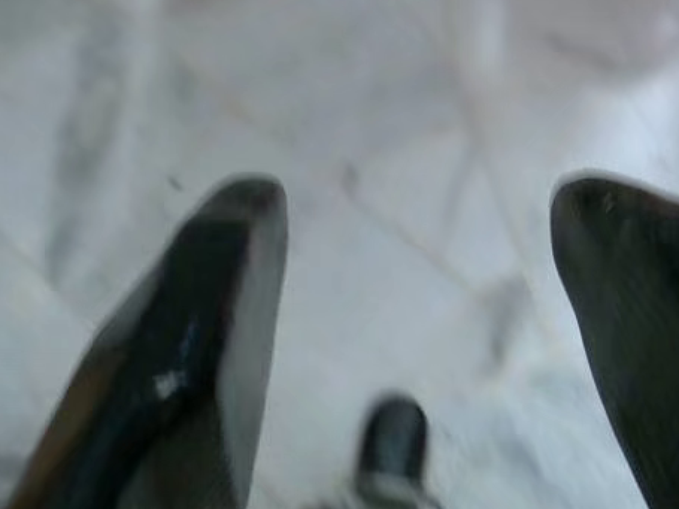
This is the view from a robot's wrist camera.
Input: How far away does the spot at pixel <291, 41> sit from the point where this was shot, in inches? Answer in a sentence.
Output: The range from the camera to the spot at pixel <291, 41> is 31.9 inches.
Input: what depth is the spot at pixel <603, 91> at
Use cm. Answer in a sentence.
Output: The spot at pixel <603, 91> appears at a camera distance of 79.7 centimeters.
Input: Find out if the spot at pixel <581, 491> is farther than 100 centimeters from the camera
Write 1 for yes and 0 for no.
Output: 0
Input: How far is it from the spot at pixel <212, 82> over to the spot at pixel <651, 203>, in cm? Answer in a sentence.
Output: The spot at pixel <651, 203> lies at a distance from the spot at pixel <212, 82> of about 79.0 centimeters.
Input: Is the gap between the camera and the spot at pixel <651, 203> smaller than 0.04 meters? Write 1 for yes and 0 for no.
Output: 0
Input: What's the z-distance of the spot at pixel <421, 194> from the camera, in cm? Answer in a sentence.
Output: The range from the camera to the spot at pixel <421, 194> is 72.3 centimeters.
